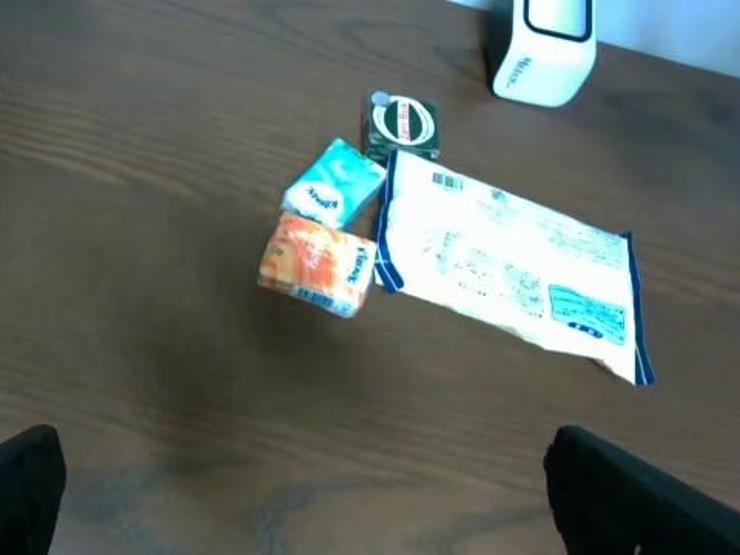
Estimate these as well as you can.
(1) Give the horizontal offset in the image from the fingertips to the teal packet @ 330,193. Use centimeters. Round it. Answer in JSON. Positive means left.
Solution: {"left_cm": -2}
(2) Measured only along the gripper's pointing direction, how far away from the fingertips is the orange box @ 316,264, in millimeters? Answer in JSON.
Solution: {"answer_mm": 243}
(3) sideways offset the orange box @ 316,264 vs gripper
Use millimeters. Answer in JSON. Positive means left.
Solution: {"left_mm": -11}
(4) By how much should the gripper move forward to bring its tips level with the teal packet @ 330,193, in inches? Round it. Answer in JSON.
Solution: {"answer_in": 11}
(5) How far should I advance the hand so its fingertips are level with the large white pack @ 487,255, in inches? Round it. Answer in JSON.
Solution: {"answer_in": 10}
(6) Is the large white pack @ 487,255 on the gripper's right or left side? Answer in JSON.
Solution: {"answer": "right"}
